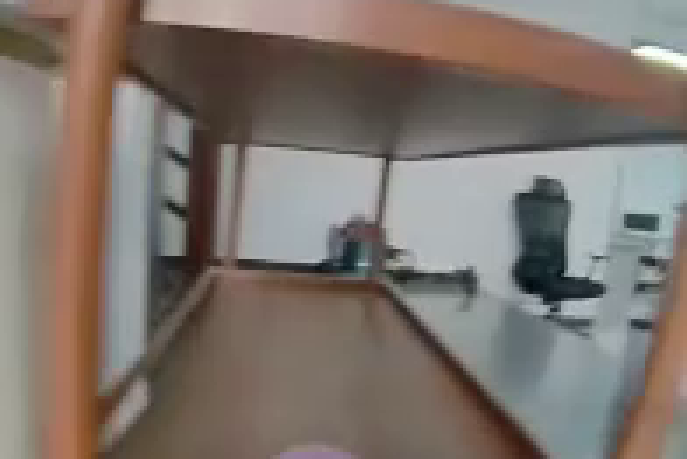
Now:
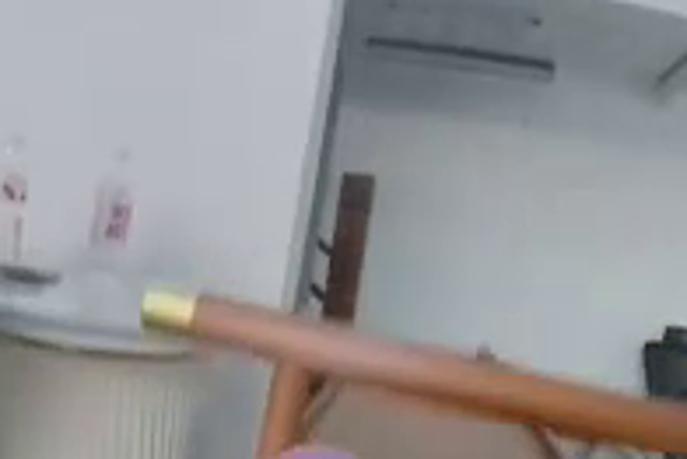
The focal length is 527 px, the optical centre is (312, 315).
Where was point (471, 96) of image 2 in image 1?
out of view
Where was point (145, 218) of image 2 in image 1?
out of view
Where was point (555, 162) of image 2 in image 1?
hidden
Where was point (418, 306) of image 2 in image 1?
[288, 178]
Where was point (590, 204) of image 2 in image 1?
hidden
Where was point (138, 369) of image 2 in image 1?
out of view
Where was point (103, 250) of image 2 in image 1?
out of view
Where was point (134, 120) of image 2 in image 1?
out of view
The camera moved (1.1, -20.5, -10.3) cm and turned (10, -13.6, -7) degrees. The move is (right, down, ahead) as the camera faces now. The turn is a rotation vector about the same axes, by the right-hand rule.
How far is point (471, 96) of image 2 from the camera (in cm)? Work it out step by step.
In image 1: out of view, so can't triangulate
Estimated depth ≈ 332.9 cm
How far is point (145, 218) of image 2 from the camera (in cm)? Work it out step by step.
In image 1: out of view, so can't triangulate
Estimated depth ≈ 95.9 cm
